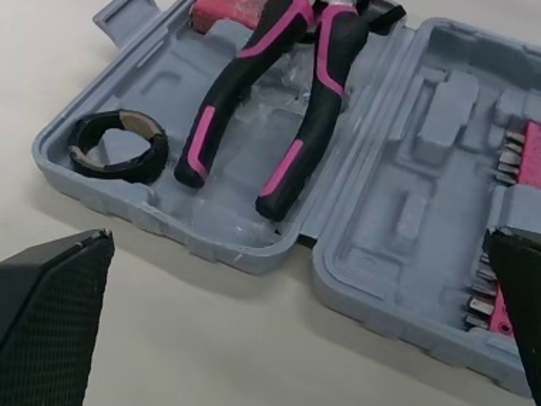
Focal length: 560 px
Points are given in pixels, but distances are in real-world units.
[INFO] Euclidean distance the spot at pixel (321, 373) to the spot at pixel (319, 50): 5.1 inches
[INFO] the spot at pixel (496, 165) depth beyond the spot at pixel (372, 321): 2.4 inches
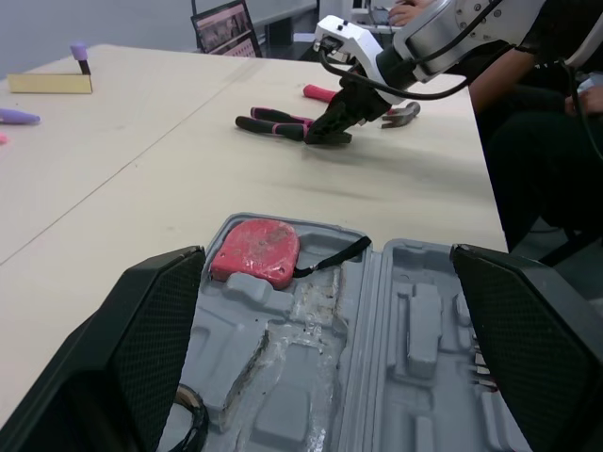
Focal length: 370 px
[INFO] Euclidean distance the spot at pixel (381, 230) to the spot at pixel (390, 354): 5.3 inches
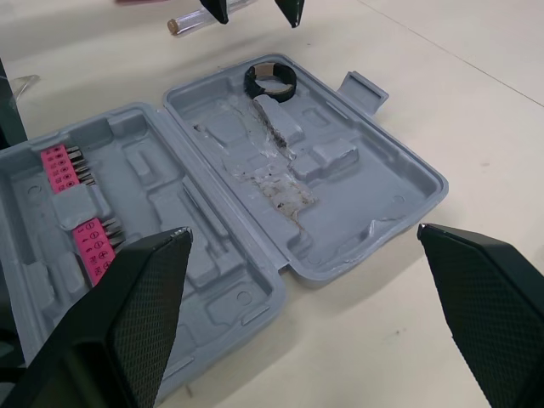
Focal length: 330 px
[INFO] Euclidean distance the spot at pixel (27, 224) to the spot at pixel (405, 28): 16.0 inches
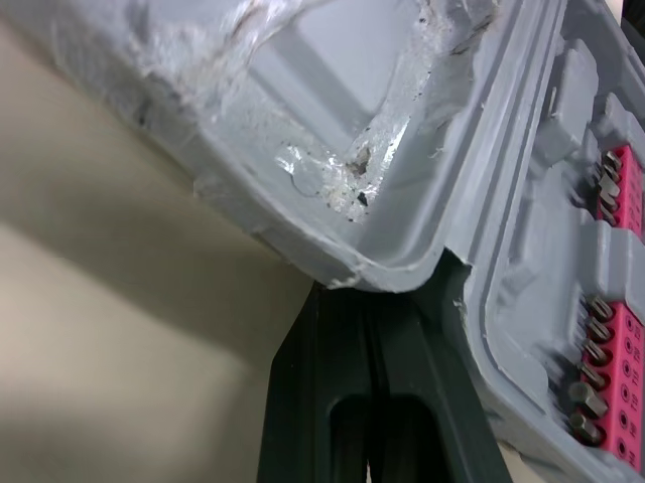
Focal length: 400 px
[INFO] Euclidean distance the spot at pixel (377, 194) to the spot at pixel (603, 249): 3.8 inches
